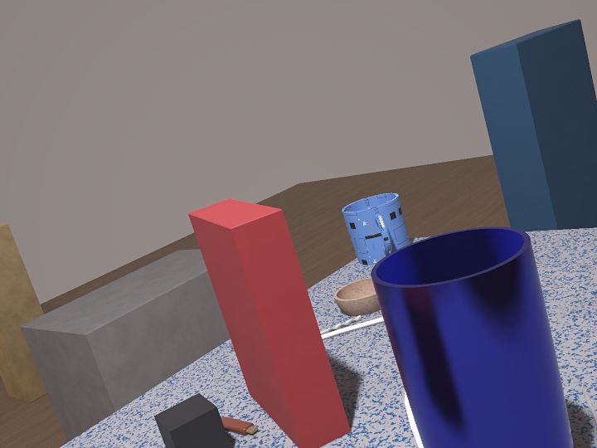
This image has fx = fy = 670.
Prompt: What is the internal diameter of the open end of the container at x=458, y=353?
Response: 3.2in

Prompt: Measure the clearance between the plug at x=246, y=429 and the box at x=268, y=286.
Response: 0.6in

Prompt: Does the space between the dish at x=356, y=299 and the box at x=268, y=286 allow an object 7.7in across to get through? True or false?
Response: false

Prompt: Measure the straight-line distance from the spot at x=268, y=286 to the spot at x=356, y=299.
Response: 10.6in

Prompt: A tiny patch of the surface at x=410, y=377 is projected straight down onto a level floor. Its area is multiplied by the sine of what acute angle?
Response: 1°

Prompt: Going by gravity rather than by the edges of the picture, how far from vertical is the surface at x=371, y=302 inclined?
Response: 10°

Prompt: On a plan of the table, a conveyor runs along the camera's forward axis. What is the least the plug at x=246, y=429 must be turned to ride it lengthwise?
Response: 43°

